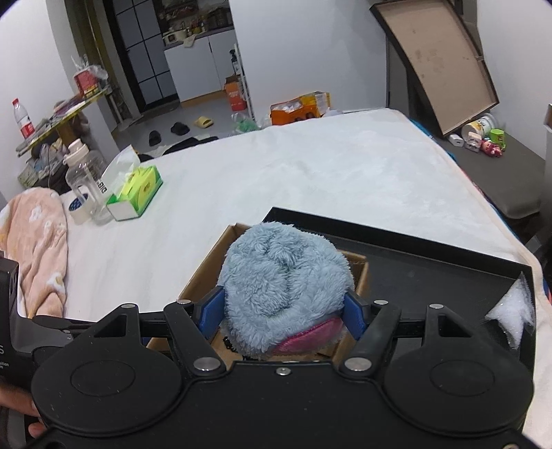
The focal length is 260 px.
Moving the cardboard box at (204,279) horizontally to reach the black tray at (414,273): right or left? right
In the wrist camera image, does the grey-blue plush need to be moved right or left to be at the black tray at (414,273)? right
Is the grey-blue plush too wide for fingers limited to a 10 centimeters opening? no
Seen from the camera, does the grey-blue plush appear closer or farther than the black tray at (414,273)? closer
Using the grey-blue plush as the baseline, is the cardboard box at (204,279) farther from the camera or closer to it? farther
